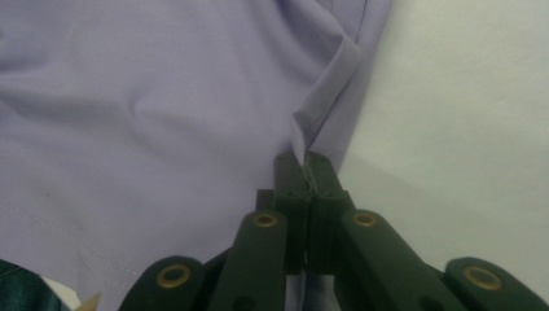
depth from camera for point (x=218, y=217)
It's 10.4 centimetres away.
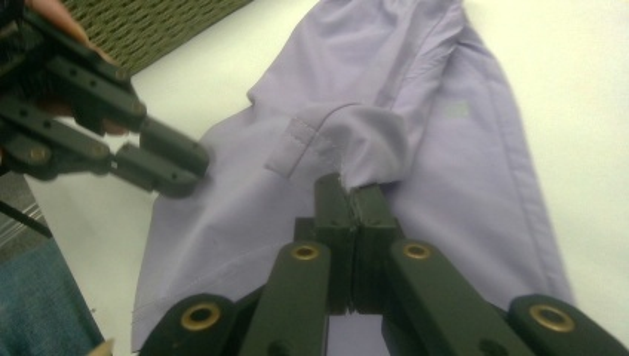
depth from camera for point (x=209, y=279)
It's 16.5 centimetres away.
